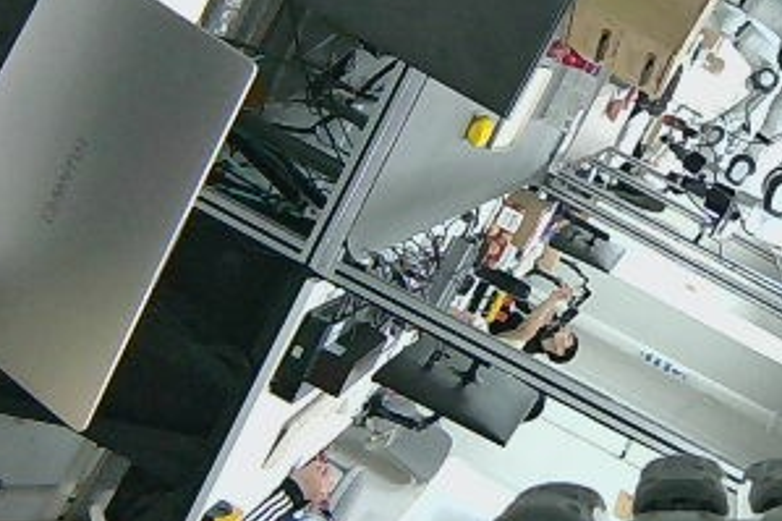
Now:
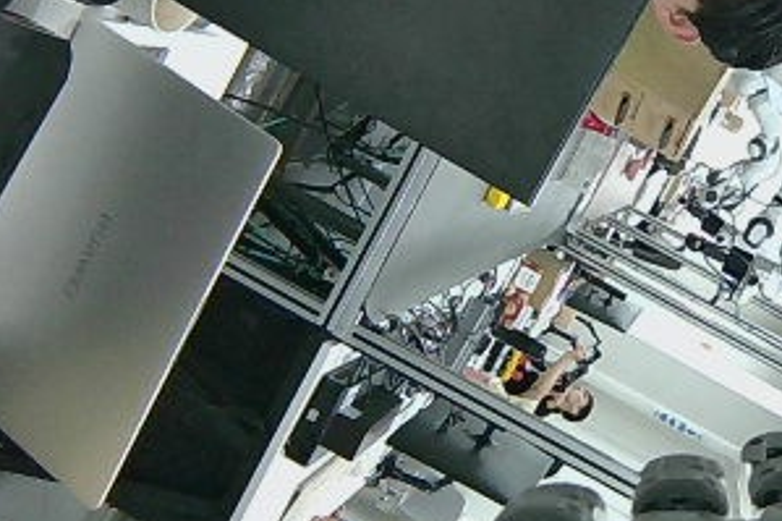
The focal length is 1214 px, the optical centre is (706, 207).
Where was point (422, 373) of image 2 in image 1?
[407, 310]
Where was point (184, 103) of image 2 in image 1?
[158, 24]
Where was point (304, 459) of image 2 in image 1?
[290, 395]
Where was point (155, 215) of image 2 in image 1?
[131, 138]
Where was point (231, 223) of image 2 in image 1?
[208, 144]
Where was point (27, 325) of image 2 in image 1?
[6, 250]
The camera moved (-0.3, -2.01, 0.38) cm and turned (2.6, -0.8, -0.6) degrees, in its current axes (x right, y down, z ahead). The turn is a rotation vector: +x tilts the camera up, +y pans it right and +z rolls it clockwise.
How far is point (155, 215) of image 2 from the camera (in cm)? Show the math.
Match in image 1: (131, 138)
Lens distortion: small
With the camera's turn undone = (131, 138) rotated by (-2.6, 0.8, 0.6) degrees = (153, 188)
Parallax in y = 188 − 215 = -27 px
Pixels from centre = 188 − 207 = -19 px
Depth = (focal length × move down − pixels from centre × move ahead) ÷ parallax = (1214 × (-2.01) − (-19) × 0.38) ÷ (-27) = (-2440.14 − (-7.22)) ÷ (-27) = -2432.92 ÷ (-27) = 90.1 cm
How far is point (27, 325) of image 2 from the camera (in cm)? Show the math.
Match in image 1: (6, 250)
Lens distortion: small
With the camera's turn undone = (6, 250) rotated by (-2.6, 0.8, 0.6) degrees = (26, 298)
Parallax in y = 298 − 325 = -27 px
Pixels from centre = 298 − 207 = 91 px
Depth = (focal length × move down − pixels from centre × move ahead) ÷ parallax = (1214 × (-2.01) − 91 × 0.38) ÷ (-27) = (-2440.14 − 34.58) ÷ (-27) = -2474.72 ÷ (-27) = 91.7 cm
